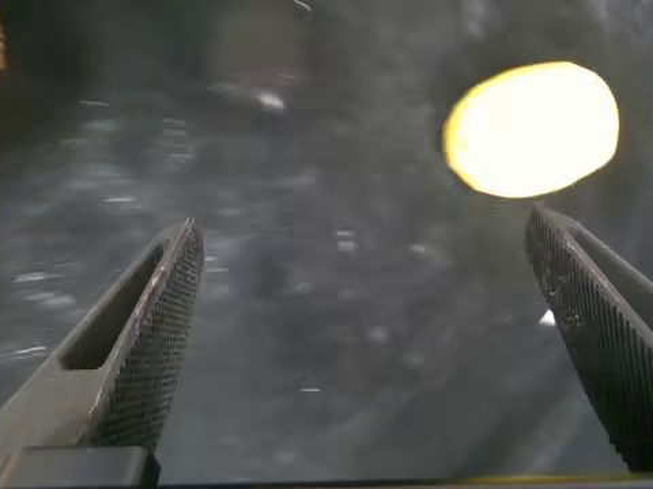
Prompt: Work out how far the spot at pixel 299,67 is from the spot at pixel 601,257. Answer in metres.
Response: Approx. 0.154 metres.

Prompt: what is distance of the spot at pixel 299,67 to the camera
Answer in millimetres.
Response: Approx. 201 millimetres.

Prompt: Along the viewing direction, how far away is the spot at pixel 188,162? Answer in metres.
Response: Approx. 0.187 metres.

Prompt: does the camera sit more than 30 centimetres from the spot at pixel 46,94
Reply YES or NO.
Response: NO.

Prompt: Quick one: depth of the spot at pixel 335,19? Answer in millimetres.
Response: Approx. 205 millimetres.

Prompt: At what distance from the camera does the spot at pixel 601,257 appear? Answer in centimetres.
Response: Approx. 9.5 centimetres.

